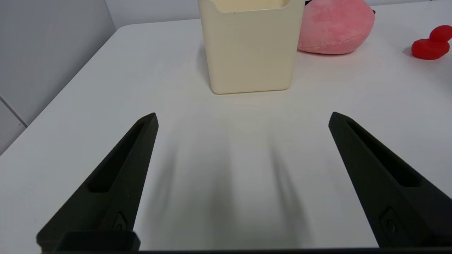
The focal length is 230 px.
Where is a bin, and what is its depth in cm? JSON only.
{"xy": [250, 26], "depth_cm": 25.0}
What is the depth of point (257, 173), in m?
0.221
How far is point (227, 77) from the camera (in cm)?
30.1
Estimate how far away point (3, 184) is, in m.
0.232
